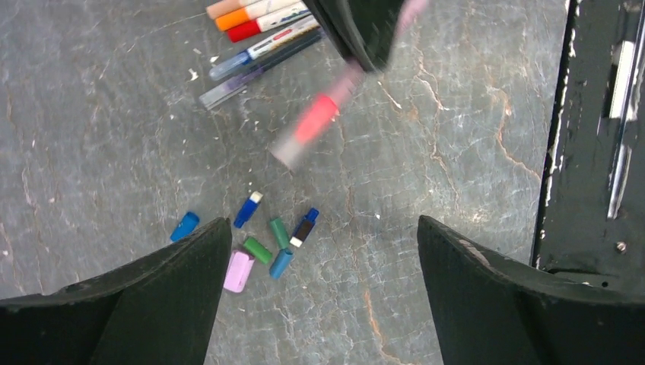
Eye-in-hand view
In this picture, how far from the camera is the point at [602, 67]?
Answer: It's 12.1 inches away.
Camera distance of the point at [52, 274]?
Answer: Its depth is about 13.6 inches.
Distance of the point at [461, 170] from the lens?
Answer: About 12.8 inches from the camera.
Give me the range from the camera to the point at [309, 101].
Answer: The depth is 12.5 inches.
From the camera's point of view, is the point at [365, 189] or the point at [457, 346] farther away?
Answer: It would be the point at [365, 189].
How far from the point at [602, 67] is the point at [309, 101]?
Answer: Around 11.0 inches, point to point.
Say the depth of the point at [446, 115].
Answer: 12.5 inches or so.
